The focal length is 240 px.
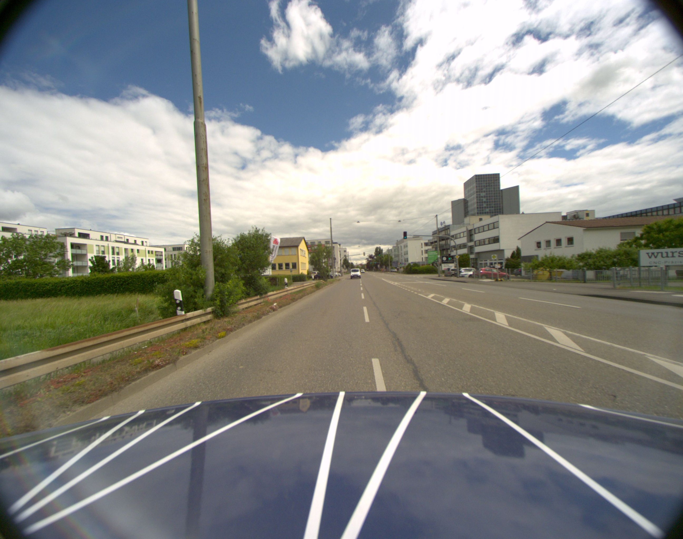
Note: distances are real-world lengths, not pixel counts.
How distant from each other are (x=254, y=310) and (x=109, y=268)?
7078cm

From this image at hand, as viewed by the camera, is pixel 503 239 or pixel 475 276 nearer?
pixel 475 276

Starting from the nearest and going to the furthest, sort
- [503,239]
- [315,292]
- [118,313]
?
[118,313] → [315,292] → [503,239]

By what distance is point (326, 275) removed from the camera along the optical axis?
30.1 metres

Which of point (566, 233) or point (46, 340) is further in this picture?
point (566, 233)

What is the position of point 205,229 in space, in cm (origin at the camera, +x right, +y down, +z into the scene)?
(-369, -113, 642)

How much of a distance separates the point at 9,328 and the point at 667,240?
49.1 meters

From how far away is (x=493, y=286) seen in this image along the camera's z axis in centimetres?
1919

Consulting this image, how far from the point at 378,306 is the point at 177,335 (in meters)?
7.66

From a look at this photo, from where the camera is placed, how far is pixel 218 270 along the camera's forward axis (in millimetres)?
7230

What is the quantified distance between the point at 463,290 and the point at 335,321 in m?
12.2

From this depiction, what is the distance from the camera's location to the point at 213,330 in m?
5.83

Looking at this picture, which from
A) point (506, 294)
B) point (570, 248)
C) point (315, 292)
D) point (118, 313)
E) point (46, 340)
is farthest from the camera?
point (570, 248)

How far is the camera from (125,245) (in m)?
69.9

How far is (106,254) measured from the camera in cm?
6345

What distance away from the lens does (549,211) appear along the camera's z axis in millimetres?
56248

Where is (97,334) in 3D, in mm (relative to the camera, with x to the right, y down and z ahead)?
(-10183, 2581, 9967)

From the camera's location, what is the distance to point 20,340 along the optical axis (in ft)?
31.2

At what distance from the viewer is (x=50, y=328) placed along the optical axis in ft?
37.9

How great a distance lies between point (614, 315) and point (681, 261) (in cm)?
1115

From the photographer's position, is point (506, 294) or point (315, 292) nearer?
point (506, 294)

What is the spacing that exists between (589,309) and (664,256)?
393 inches

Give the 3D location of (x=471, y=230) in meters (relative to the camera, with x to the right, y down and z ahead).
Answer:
(38.14, -12.41, 71.12)
